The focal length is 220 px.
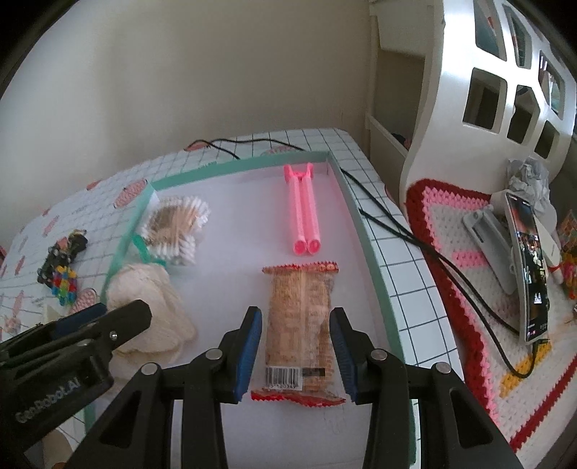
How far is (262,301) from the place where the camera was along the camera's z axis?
0.530 feet

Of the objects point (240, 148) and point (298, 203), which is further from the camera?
point (240, 148)

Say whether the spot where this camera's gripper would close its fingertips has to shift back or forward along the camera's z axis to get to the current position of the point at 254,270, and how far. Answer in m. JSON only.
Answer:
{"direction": "forward", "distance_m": 0.049}

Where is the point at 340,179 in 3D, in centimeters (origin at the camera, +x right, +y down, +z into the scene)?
(4.9, -7.6, 21.1)

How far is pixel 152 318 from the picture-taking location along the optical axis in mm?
125

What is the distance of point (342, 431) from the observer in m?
0.105

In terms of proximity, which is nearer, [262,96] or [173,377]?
[173,377]

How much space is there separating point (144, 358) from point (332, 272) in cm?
15.5

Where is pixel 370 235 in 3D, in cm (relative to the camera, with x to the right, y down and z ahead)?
(7.4, -1.9, 20.0)

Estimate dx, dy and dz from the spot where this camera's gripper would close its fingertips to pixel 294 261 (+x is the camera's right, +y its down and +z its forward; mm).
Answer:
(1, -32, 52)

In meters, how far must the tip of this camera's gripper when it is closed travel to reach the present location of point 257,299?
0.043

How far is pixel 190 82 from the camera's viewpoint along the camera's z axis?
0.305 meters

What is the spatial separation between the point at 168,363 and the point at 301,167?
0.770ft

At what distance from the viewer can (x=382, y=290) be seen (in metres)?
0.145

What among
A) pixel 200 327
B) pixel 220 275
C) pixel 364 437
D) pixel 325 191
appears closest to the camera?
pixel 364 437

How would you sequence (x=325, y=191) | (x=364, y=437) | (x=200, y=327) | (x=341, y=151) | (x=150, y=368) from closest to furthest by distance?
(x=150, y=368) → (x=364, y=437) → (x=200, y=327) → (x=325, y=191) → (x=341, y=151)

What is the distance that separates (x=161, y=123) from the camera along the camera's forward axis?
0.363m

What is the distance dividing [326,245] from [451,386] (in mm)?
150

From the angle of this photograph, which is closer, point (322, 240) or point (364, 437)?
point (364, 437)

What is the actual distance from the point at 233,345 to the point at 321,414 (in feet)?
0.268

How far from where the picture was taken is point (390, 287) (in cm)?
16.7

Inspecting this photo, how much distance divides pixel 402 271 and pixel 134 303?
0.657 ft

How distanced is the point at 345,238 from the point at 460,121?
0.172 metres

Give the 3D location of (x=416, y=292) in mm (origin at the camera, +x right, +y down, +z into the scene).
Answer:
(102, 30, 162)

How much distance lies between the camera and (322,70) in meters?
0.318

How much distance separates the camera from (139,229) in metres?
0.206

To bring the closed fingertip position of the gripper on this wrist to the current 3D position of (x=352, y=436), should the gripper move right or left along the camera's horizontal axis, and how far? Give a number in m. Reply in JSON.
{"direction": "right", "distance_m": 0.037}
